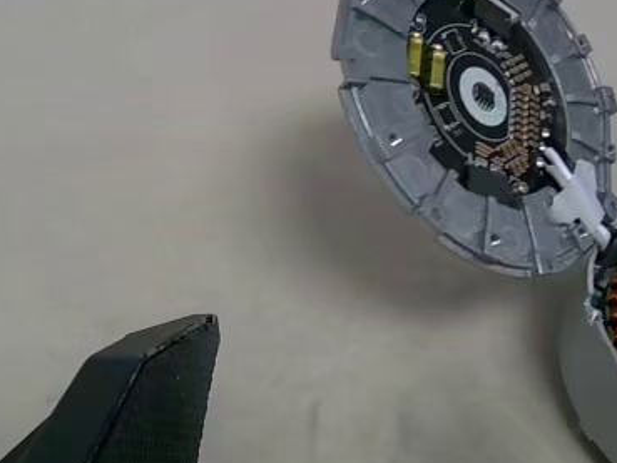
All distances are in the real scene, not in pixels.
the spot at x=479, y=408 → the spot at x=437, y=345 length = 0.8in
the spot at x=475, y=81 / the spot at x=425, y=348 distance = 2.7in
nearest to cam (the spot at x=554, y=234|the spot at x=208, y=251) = The spot at x=554, y=234
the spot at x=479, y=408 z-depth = 6.2in
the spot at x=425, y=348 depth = 6.7in
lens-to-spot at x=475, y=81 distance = 6.4in
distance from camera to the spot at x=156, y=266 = 7.1in
